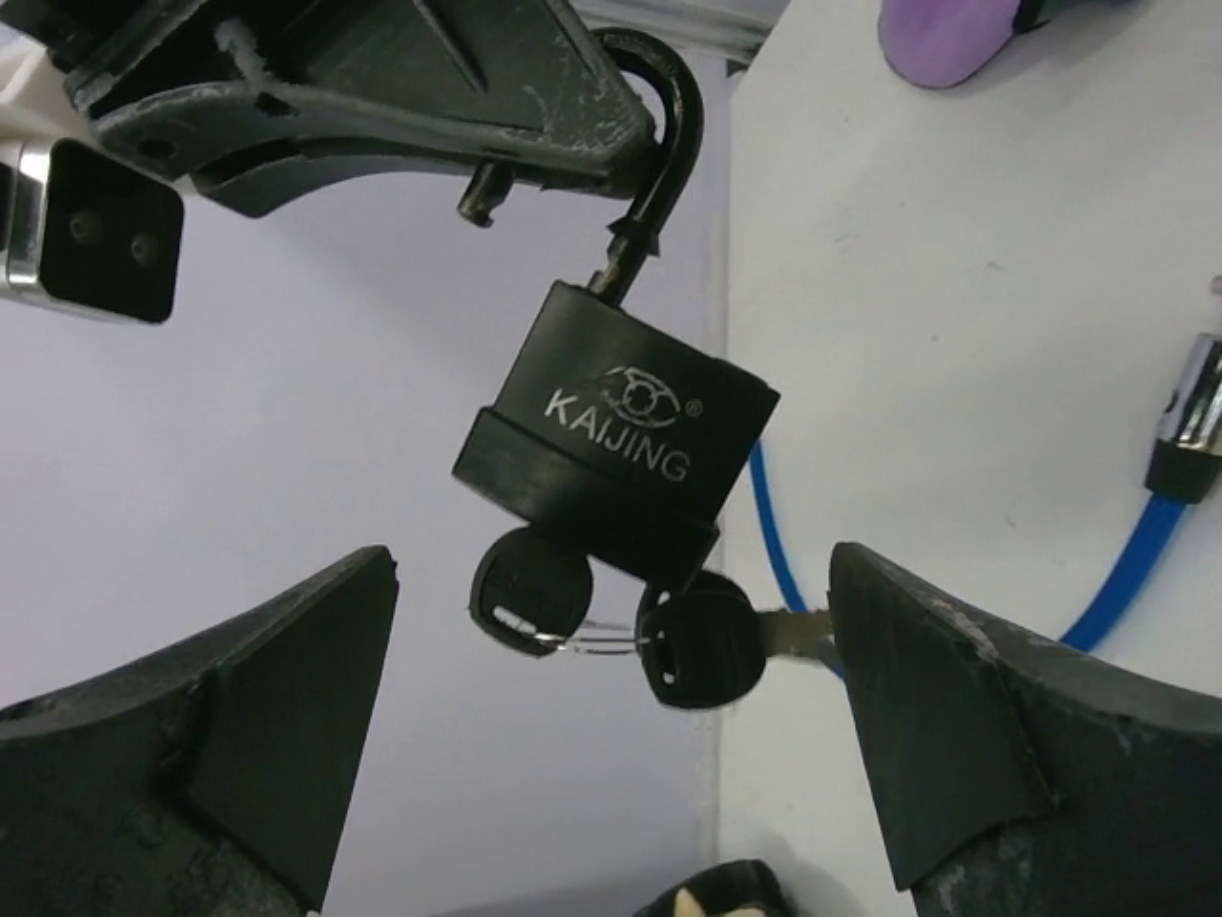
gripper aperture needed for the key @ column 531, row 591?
Maybe 1.0 in.

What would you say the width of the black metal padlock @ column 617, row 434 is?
Approximately 2.0 in.

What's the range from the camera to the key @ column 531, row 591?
Looks like 6.5 in.

